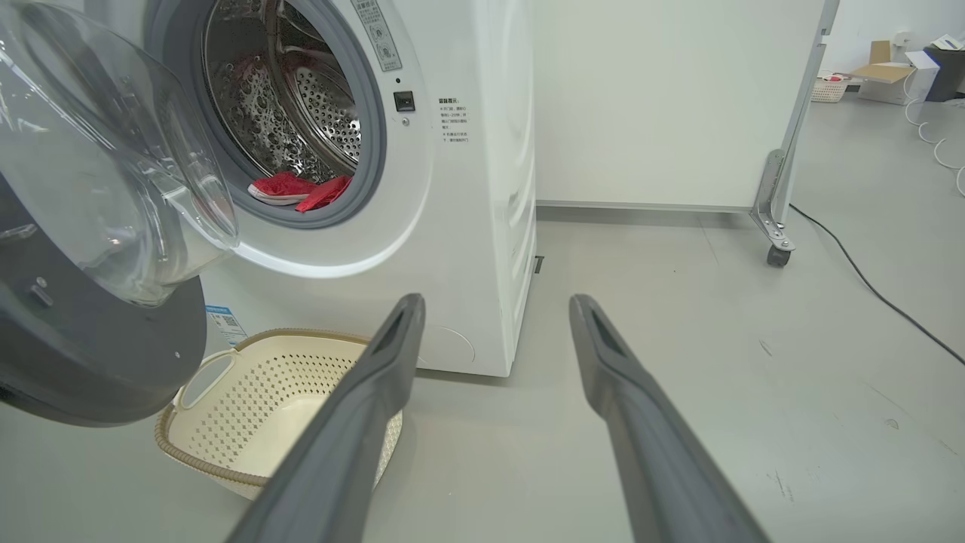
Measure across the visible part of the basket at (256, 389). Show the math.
Physical size ≈ 21.4 cm
Edges: (197, 470), (300, 330)
Apparent size = √((300 − 197)² + (470 − 330)²) = 174 px
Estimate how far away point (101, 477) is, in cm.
51.1
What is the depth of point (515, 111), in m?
0.511
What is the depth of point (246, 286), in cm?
58.5
